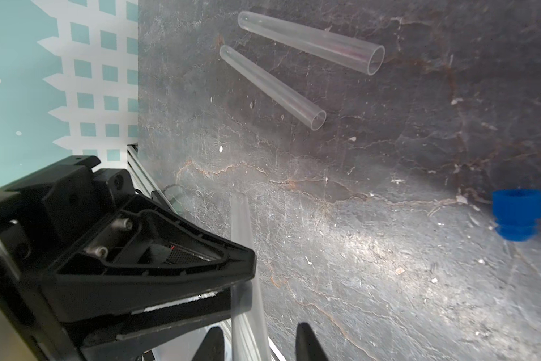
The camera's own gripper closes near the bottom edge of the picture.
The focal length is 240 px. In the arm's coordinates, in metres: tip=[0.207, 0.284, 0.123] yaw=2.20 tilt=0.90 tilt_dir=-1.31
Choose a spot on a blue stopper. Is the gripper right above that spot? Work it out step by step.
Blue stopper: at (516, 204)
Going straight down, the gripper lands at: (382, 267)
Gap right in the picture ≈ 0.057 m
Gap up in the picture ≈ 0.050 m
Picture right, in the arm's axes = (cos(yaw), sin(yaw)) = (cos(2.20), sin(2.20)) = (-0.589, 0.808)
Picture up, in the arm's axes = (-sin(yaw), cos(yaw)) = (-0.808, -0.589)
Move = gap right × picture right + gap up × picture up = 0.057 × (-0.589, 0.808) + 0.050 × (-0.808, -0.589) = (-0.074, 0.017) m
Target = tip + move = (0.207, 0.284) + (-0.074, 0.017) = (0.133, 0.301) m
Length of the move = √((-0.074)² + 0.017²) = 0.076 m
Lined up (within 0.02 m)? 0.076 ≥ 0.02, so no
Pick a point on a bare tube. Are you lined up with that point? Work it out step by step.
Bare tube: at (354, 53)
Going straight down, the gripper lands at: (382, 267)
Gap right in the picture ≈ -0.029 m
Gap up in the picture ≈ 0.132 m
Picture right, in the arm's axes = (cos(yaw), sin(yaw)) = (cos(2.20), sin(2.20)) = (-0.589, 0.808)
Picture up, in the arm's axes = (-sin(yaw), cos(yaw)) = (-0.808, -0.589)
Move = gap right × picture right + gap up × picture up = -0.029 × (-0.589, 0.808) + 0.132 × (-0.808, -0.589) = (-0.090, -0.101) m
Target = tip + move = (0.207, 0.284) + (-0.090, -0.101) = (0.117, 0.183) m
Length of the move = √((-0.090)² + (-0.101)²) = 0.135 m
Lined up (within 0.02 m)? 0.135 ≥ 0.02, so no
